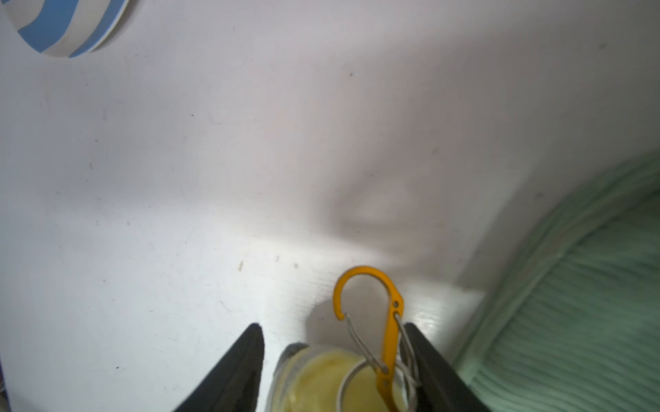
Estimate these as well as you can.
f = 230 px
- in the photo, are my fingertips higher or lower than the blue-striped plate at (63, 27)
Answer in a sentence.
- In the photo, the fingertips appear lower than the blue-striped plate at (63, 27).
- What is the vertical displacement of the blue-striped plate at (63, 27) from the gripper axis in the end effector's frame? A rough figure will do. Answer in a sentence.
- Offset is 5 inches up.
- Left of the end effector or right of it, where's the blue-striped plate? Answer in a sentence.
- The answer is left.
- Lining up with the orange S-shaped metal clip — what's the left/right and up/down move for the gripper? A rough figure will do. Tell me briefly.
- About 1 inch to the right and 1 inch down.
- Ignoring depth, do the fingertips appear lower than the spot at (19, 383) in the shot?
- No.
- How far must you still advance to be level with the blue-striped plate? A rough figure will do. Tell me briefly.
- Roughly 6 inches.
